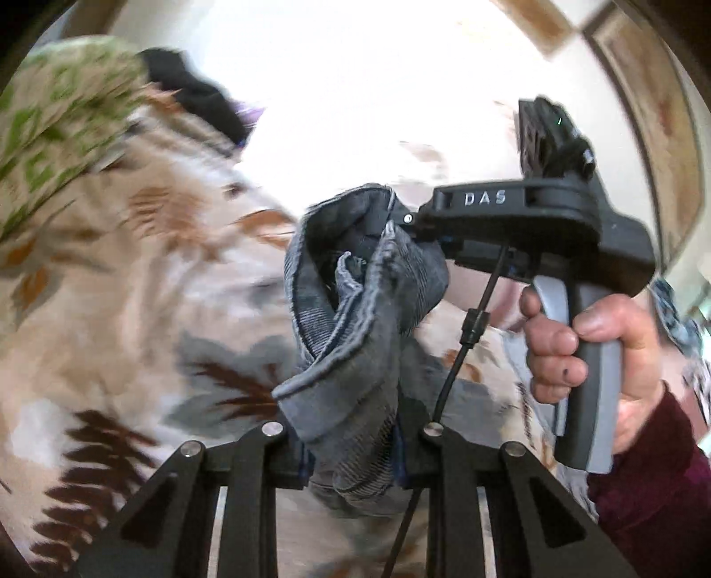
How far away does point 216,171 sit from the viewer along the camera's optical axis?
0.36 meters

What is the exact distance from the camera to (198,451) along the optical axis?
0.06m

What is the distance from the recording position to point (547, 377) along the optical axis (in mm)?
103

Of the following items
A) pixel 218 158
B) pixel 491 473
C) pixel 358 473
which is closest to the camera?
pixel 491 473

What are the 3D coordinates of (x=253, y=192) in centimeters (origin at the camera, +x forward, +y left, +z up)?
(38.7, 15.3, 17.9)

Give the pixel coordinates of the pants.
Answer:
[356,320]

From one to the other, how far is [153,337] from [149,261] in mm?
70

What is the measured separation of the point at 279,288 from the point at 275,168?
8.43 inches

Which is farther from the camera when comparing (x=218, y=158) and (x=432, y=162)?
(x=432, y=162)

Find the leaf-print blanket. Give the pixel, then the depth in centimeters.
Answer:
(133,311), 14.9 centimeters

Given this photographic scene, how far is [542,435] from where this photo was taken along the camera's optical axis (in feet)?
1.55

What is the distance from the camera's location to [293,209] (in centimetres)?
39.5

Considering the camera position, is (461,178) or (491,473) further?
(461,178)

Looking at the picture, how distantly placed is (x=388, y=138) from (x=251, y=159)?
26.4cm

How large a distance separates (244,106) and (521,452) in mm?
616

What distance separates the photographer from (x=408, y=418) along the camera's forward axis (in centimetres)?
9.0

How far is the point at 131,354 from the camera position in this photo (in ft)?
0.44

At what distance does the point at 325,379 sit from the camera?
79 mm

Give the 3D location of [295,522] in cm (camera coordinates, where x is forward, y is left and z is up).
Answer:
(13.1, 3.5, -13.8)
